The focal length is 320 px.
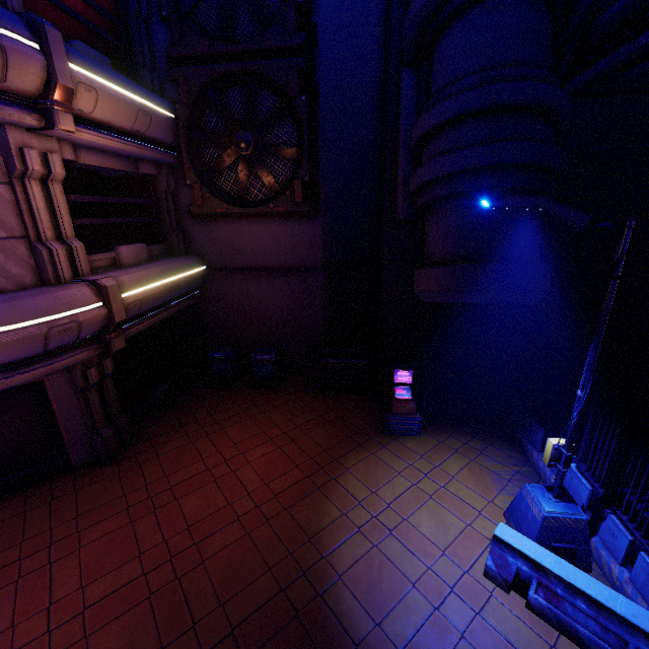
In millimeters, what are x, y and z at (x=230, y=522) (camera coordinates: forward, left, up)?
(6684, 1932, -4083)

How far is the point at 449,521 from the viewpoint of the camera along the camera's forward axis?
6.60m

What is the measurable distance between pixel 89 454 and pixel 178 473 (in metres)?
2.43

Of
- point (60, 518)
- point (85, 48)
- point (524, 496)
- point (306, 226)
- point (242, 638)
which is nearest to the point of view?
point (242, 638)

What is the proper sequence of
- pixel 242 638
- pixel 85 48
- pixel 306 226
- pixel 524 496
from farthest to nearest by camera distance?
pixel 306 226 > pixel 85 48 > pixel 524 496 > pixel 242 638

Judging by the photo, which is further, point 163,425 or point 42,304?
point 163,425

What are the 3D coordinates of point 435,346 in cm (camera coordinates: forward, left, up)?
(934, -320, -63)

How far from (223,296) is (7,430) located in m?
6.98

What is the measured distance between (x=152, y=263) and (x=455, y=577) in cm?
1066

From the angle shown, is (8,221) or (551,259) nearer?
(8,221)

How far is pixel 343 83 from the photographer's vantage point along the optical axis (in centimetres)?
1038

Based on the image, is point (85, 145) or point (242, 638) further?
point (85, 145)

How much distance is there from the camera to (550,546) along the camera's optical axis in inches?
222

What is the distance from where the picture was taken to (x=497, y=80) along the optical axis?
5.55 metres

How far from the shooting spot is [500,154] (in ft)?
18.0

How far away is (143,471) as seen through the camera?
8.09m

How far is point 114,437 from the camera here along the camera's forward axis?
8.52 meters

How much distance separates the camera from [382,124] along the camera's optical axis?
455 inches

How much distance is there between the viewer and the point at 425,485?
748cm

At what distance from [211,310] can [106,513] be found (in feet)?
24.0

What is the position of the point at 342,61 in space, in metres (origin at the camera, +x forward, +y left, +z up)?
(10.16, -0.56, 8.24)

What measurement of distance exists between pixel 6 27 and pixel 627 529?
42.6 ft

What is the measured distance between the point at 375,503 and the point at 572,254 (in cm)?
785
